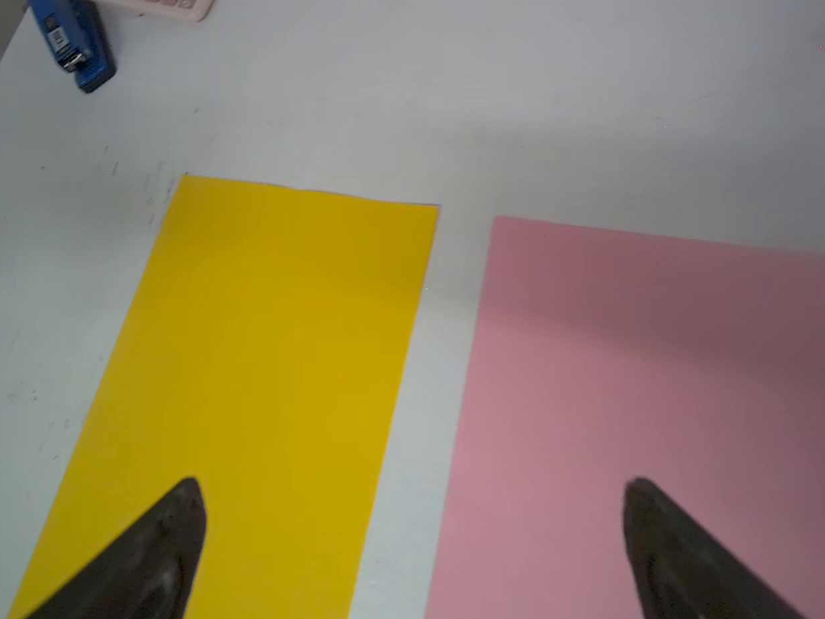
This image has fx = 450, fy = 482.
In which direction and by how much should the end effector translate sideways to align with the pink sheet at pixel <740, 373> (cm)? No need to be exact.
right 16 cm
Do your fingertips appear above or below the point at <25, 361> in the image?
below
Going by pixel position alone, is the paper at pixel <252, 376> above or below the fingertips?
above
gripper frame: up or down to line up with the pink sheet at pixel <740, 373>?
down
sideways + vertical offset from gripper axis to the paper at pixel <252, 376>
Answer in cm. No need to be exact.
left 10 cm, then down 11 cm
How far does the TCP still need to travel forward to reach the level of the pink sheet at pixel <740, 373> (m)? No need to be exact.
about 0.11 m
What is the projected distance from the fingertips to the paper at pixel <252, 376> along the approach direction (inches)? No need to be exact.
about 6 in
